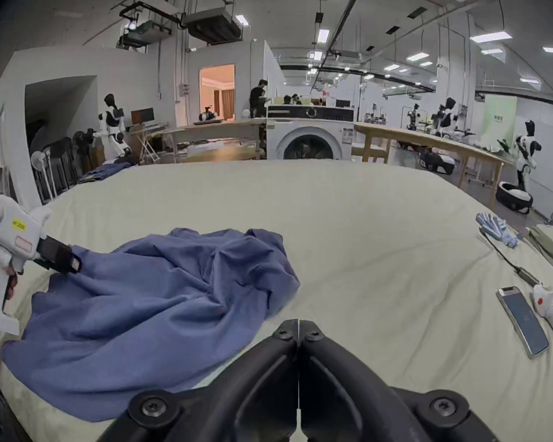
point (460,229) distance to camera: 15.1 inches
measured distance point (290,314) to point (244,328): 2.3 inches
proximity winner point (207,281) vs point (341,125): point (207,281)
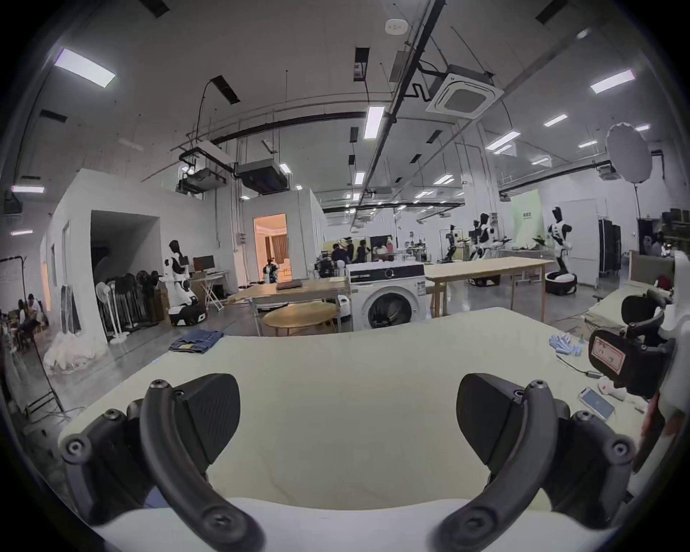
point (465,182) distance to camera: 223.7 inches
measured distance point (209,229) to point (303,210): 117.7 inches
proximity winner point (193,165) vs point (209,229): point (193,165)
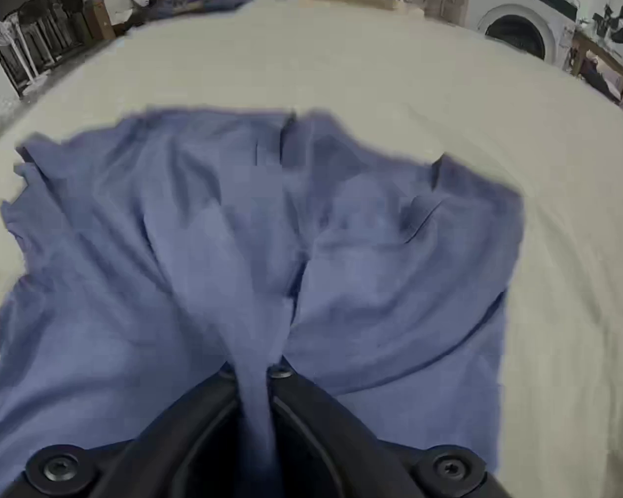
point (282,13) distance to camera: 19.1 inches
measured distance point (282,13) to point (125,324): 26.6 inches
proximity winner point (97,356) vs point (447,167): point (97,356)
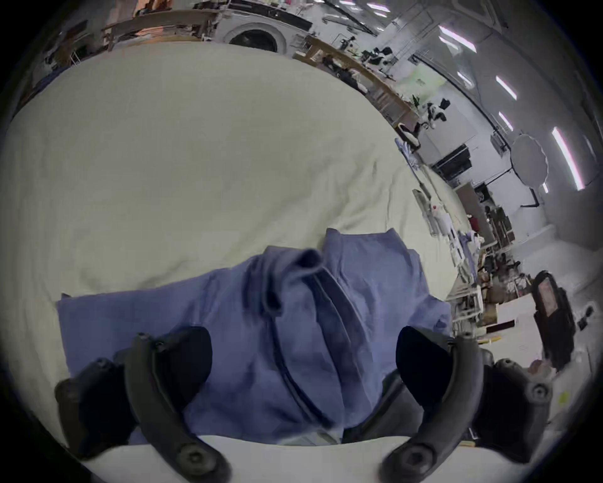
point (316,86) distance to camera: 17.5 inches
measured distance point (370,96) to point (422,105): 55.2 inches
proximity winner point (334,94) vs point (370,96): point (334,94)
